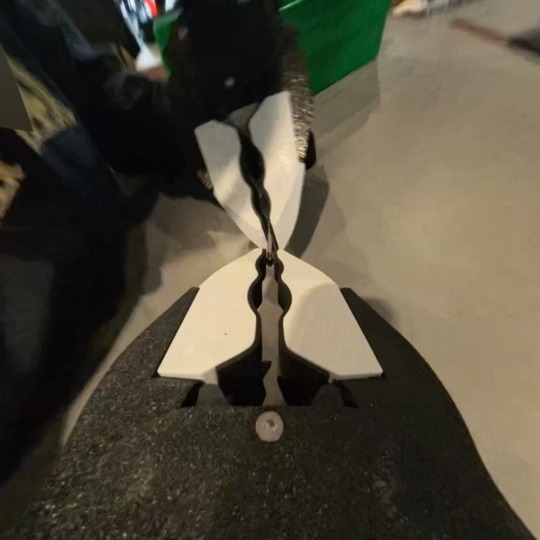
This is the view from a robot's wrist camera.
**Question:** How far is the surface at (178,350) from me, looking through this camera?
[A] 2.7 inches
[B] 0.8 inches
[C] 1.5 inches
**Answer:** A

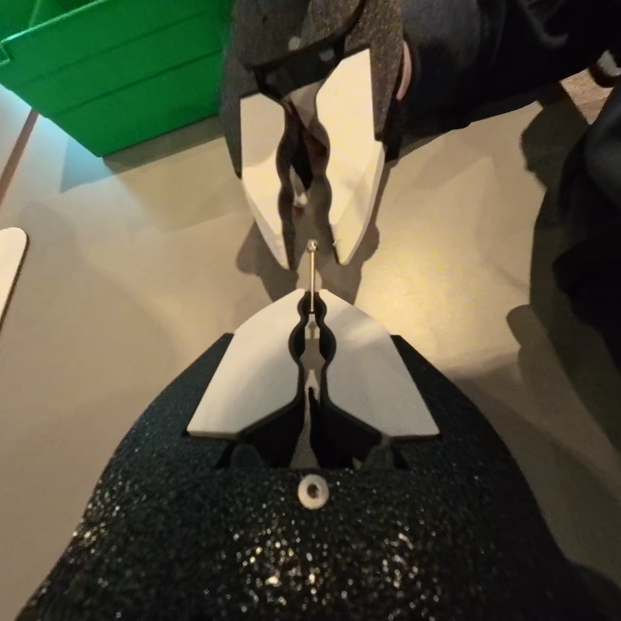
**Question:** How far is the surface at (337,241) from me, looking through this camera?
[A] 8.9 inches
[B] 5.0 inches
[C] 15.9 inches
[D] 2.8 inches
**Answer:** B

